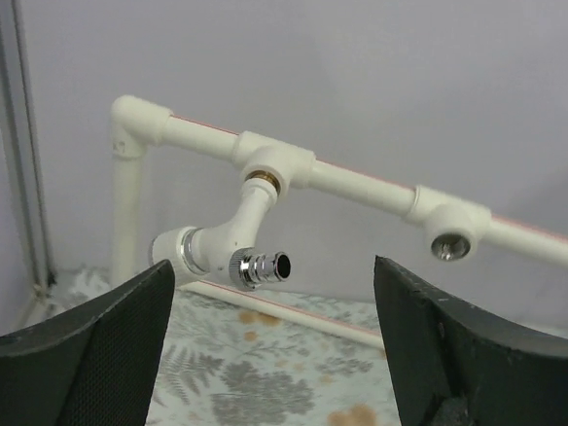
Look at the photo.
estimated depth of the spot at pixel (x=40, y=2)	42.9 centimeters.
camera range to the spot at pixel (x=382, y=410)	58.2 centimeters.
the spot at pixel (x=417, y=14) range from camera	47.8 centimeters.
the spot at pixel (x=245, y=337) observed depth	63.1 centimeters.
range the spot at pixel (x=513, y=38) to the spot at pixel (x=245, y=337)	58.4 centimeters.
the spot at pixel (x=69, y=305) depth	59.3 centimeters.
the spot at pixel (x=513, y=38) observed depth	50.3 centimeters.
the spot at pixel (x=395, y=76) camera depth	51.9 centimeters.
